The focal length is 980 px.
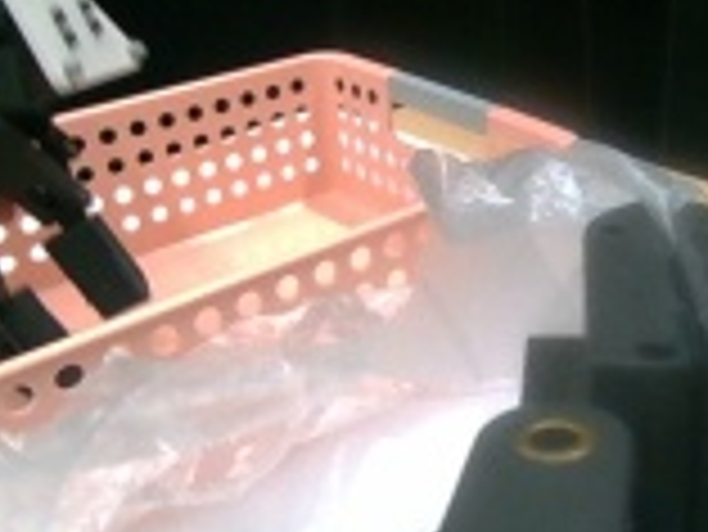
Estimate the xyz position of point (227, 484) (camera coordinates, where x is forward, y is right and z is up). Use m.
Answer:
(0.351, -0.040, -0.074)

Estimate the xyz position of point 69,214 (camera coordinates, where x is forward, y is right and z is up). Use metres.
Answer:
(0.415, -0.106, 0.020)

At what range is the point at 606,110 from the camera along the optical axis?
1.59 metres

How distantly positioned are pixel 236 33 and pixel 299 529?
118.5 cm

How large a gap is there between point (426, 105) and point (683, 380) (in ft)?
1.41

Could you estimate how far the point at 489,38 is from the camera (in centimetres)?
159.0

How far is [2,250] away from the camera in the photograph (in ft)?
1.66

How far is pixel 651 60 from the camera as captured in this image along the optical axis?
1469 mm

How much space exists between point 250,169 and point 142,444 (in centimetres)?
26.4

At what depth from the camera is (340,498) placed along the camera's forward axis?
1.143 feet

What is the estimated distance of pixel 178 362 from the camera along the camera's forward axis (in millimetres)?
333

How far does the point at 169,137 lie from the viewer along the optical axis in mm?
536

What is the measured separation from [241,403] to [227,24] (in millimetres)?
1163

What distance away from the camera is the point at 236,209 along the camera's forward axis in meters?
0.57

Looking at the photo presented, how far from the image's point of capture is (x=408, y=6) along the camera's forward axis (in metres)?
1.59

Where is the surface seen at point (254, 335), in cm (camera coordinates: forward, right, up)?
(34.3, -3.1, -2.3)
